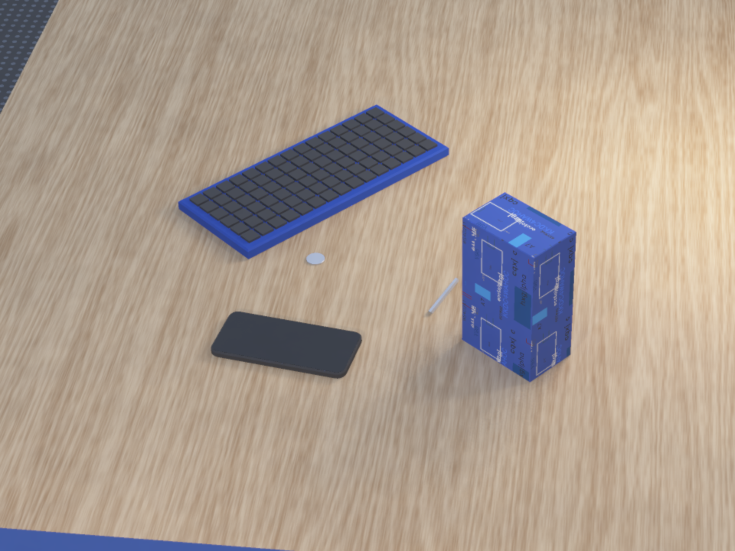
- Given pixel <342, 122> and the phone at <287, 344>, return the one farther from the camera.
- Pixel <342, 122> is the farther one.
- Given the box at <517, 285> and the keyboard at <311, 180>, return the one farther from the camera.
- The keyboard is the farther one.
- Given pixel <387, 164> and pixel <527, 207>, return the one farther from the camera.
- Pixel <387, 164> is the farther one.
- Tell me which of pixel <30, 168> and pixel <284, 363> sits nearer to the lens.
- Pixel <284, 363> is closer to the camera.
- Report the depth value at the coin at <315, 259>. Use metres.
- Maybe 2.15 m.
